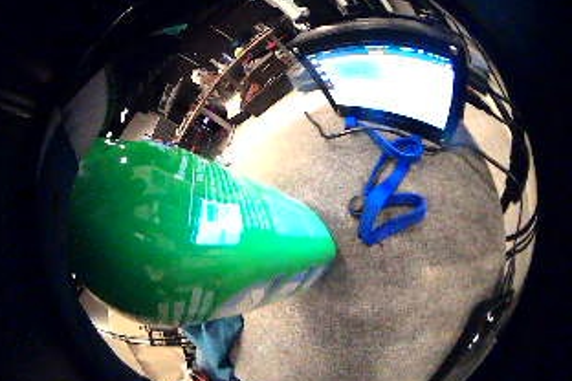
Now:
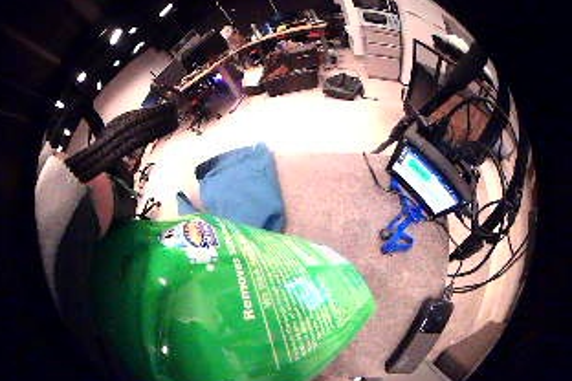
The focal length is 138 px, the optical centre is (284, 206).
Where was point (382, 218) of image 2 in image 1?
[351, 183]
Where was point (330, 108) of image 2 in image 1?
[311, 102]
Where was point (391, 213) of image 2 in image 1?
[365, 168]
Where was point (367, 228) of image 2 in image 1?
[328, 207]
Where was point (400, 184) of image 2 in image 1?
[360, 119]
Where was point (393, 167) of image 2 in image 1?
[335, 102]
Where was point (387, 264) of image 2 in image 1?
[384, 264]
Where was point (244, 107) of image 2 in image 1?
[238, 136]
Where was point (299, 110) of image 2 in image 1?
[284, 117]
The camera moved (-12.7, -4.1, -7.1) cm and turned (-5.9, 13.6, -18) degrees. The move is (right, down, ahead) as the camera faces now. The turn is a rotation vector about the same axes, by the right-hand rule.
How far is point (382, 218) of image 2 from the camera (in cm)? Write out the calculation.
Match in image 1: (351, 183)
Lens distortion: too large to triangulate
Depth ≈ 20.6 cm
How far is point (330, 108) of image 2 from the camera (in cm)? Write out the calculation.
Match in image 1: (311, 102)
Lens distortion: too large to triangulate
Depth ≈ 99.3 cm
